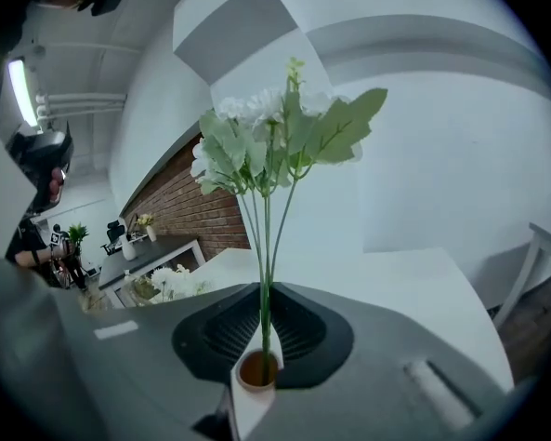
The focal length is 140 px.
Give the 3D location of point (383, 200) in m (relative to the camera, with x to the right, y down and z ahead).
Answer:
(0.405, -0.071, 0.452)

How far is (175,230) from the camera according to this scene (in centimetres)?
124.0

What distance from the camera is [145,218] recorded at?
112.3 centimetres

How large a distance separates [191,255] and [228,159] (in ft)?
4.224

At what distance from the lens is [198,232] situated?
3.426 feet

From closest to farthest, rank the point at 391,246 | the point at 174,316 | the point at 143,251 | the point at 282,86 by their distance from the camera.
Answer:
the point at 174,316 → the point at 282,86 → the point at 391,246 → the point at 143,251

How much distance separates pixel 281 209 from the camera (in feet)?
1.465

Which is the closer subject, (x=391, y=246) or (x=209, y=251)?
(x=391, y=246)

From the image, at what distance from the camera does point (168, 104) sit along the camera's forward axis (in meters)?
0.580

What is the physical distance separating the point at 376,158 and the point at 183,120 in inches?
36.99

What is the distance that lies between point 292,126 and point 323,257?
0.410 metres

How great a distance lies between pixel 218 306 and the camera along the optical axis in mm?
66

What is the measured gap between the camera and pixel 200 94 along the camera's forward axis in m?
0.476

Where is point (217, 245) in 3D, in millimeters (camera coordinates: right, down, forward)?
(-426, 186, 980)

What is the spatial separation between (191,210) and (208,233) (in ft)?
0.781

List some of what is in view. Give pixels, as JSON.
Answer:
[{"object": "small vase", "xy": [258, 371]}]

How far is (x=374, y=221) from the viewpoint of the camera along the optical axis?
490mm

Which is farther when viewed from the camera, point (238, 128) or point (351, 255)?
point (351, 255)
